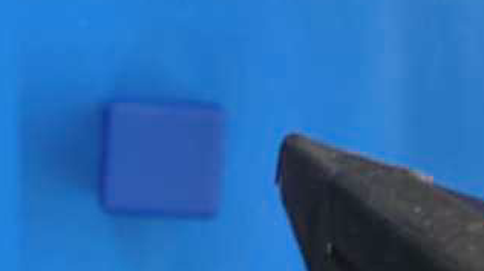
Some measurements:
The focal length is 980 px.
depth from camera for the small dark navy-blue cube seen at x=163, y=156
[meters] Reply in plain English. The camera is separated from the small dark navy-blue cube seen at x=163, y=156 by 0.319 m.
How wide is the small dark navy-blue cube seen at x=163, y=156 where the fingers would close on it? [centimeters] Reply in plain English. A grasp on the small dark navy-blue cube seen at x=163, y=156 requires a jaw opening of about 4.1 cm.
